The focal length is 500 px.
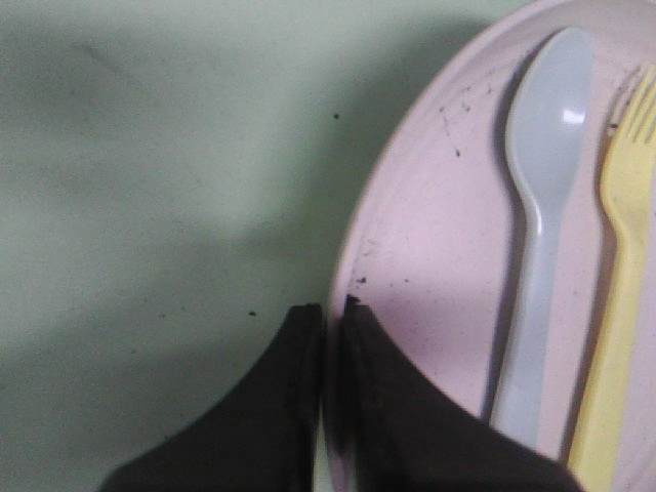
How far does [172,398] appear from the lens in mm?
133

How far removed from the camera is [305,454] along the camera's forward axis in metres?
0.079

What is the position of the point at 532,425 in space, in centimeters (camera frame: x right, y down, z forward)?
(7.0, 7.0, 17.5)

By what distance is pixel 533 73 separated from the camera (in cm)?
16.4

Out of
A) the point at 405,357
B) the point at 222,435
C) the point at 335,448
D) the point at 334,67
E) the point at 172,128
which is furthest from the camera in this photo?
the point at 334,67

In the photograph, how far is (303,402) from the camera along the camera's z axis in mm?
82

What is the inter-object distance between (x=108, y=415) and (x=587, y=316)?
164 mm

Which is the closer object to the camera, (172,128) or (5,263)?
(5,263)

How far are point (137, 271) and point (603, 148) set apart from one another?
165 mm

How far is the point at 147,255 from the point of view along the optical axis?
0.440ft

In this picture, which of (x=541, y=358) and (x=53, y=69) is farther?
(x=541, y=358)

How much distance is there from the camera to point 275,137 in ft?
0.513

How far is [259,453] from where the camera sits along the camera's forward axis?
0.204ft

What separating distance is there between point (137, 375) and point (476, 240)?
108mm

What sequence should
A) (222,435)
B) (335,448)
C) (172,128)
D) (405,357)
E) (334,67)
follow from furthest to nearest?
(334,67)
(172,128)
(335,448)
(405,357)
(222,435)

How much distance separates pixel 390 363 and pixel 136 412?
74mm

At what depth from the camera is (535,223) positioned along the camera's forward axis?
0.566 ft

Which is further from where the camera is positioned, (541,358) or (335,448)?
(541,358)

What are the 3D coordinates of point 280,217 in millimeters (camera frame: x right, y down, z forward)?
(-15, -2, 154)

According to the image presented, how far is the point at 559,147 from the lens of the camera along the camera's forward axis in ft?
0.570

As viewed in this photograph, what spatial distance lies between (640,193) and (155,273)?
0.175 metres

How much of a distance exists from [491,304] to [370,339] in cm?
8.1

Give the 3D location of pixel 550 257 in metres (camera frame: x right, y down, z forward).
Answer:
(0.077, 0.012, 0.176)
